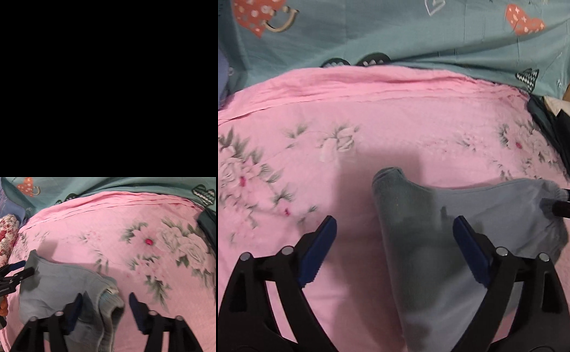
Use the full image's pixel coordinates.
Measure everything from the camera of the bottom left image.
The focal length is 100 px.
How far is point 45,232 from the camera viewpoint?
272 millimetres

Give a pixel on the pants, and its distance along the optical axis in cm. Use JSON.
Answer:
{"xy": [70, 292], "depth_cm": 13.7}

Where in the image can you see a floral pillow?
(3,242)

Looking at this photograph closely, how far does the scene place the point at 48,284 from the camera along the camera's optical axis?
157mm

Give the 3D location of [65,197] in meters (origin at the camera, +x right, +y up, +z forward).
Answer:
(-0.167, 0.272, 0.285)

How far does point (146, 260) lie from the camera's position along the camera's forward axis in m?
0.159

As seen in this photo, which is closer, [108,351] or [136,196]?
[108,351]

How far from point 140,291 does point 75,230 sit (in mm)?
209

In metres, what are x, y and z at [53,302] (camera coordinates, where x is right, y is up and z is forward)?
(-0.100, -0.069, 0.146)

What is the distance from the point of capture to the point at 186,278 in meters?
0.128

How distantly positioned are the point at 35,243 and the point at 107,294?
0.329 m

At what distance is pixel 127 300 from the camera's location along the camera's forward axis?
0.138m

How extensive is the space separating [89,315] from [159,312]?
0.341 ft

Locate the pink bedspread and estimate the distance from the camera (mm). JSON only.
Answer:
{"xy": [108, 223], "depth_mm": 213}

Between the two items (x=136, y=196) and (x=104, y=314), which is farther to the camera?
(x=136, y=196)

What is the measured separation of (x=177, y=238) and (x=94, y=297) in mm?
198

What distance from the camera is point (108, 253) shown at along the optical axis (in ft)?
0.593

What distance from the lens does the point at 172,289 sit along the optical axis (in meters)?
0.128

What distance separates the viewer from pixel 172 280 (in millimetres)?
134

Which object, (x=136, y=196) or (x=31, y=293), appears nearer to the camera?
(x=31, y=293)
